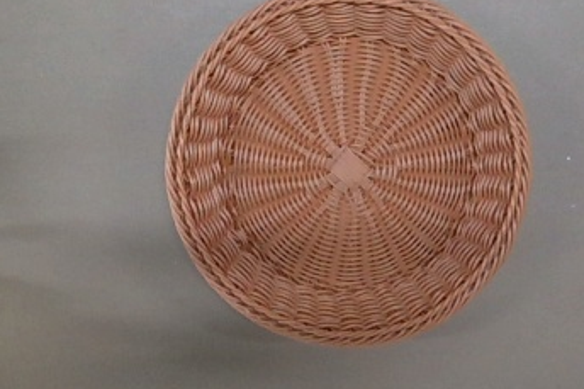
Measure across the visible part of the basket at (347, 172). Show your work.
Physical size: about 29.1 cm
Edges: (167, 163), (530, 163)
Apparent size = 530 - 167 = 363 px
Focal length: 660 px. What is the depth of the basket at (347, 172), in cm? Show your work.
Distance = focal length * physical size / apparent size = 660 * 29.1 / 363 = 52.9 cm
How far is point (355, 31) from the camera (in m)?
0.543
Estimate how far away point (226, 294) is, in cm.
55.0
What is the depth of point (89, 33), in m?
0.563
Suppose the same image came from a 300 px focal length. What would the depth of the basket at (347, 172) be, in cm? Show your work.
Distance = focal length * physical size / apparent size = 300 * 29.1 / 363 = 24.0 cm
